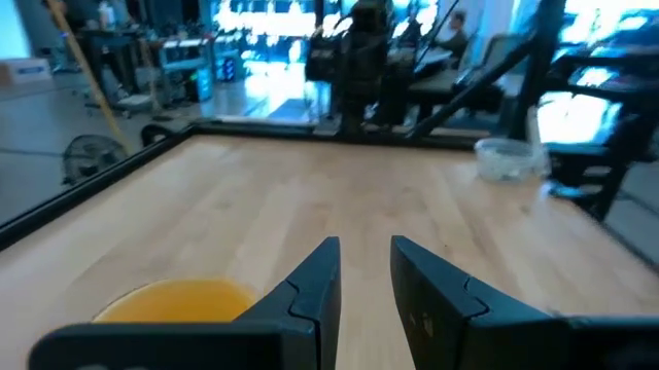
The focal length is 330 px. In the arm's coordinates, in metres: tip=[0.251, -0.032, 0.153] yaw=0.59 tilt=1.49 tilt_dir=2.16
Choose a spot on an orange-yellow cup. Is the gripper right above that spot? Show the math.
Orange-yellow cup: at (170, 301)
Going straight down, the gripper lands: below the picture
Offset right in the picture ≈ -0.095 m
Offset up in the picture ≈ 0.047 m
Picture right, in the arm's axes = (cos(yaw), sin(yaw)) = (cos(0.59), sin(0.59)) = (0.831, 0.556)
Picture up, in the arm's axes = (-sin(yaw), cos(yaw)) = (-0.556, 0.831)
Move = offset right × picture right + offset up × picture up = -0.095 × (0.831, 0.556) + 0.047 × (-0.556, 0.831) = (-0.105, -0.014) m
Target = tip + move = (0.251, -0.032) + (-0.105, -0.014) = (0.146, -0.046) m
Length of the move = √((-0.105)² + (-0.014)²) = 0.106 m
Lined up (within 0.02 m)? 0.106 ≥ 0.02, so no
